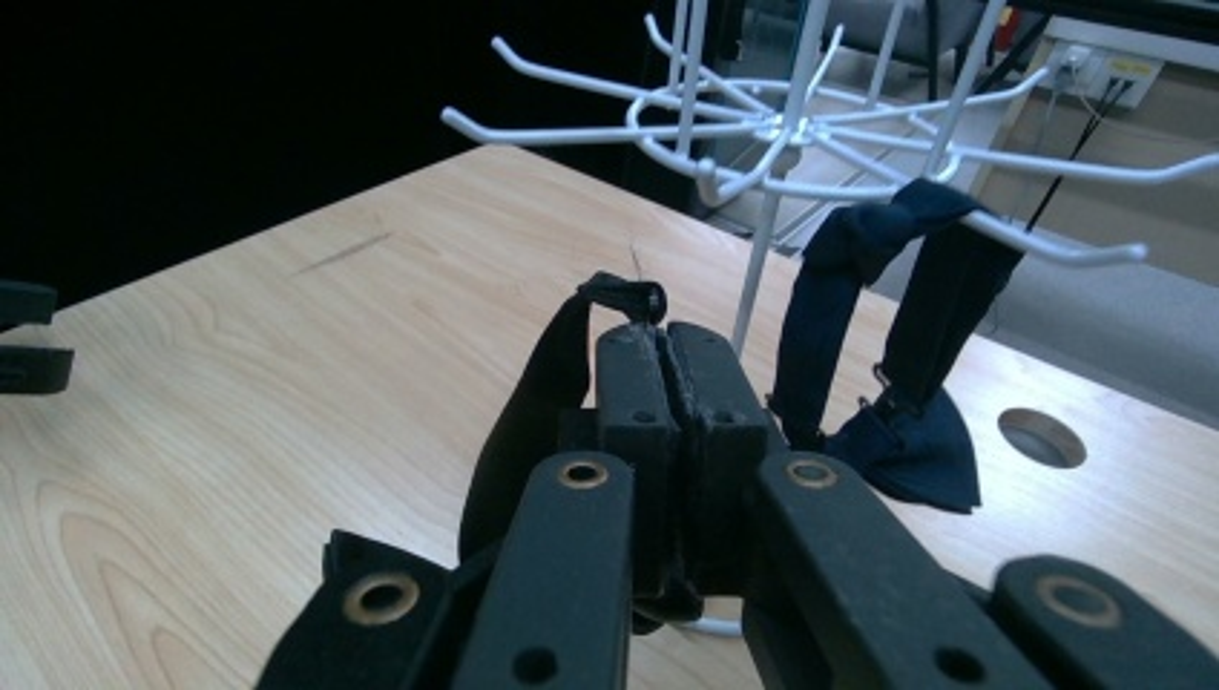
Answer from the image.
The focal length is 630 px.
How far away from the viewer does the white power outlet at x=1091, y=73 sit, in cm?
111.5 centimetres
